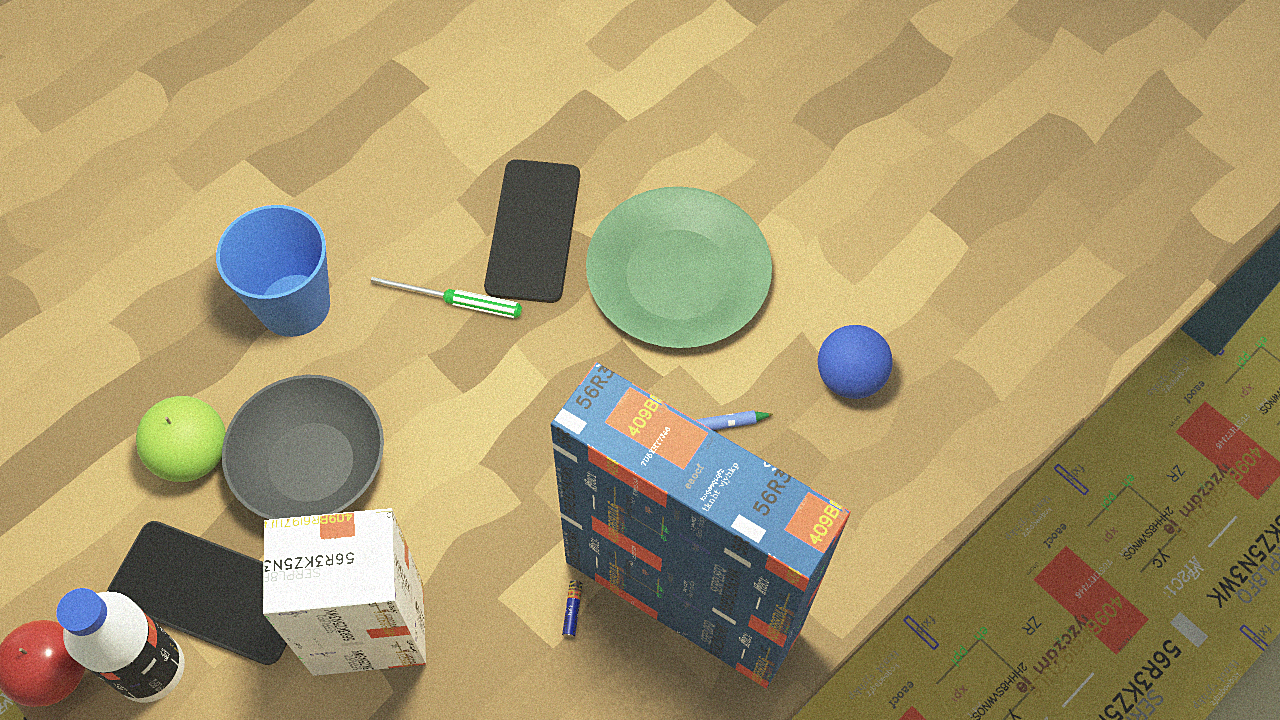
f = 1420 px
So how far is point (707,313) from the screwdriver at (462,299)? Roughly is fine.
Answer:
22 centimeters.
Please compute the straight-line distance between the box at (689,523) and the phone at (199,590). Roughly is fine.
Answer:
45 centimeters.
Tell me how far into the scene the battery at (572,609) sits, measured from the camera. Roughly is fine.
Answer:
112 centimeters.
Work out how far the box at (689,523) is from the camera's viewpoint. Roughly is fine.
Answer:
90 centimeters.
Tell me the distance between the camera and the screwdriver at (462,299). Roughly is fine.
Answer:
124 centimeters.
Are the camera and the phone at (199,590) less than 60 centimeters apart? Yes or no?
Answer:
No.
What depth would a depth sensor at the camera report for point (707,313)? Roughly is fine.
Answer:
125 centimeters.
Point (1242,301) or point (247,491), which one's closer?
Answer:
Point (247,491).
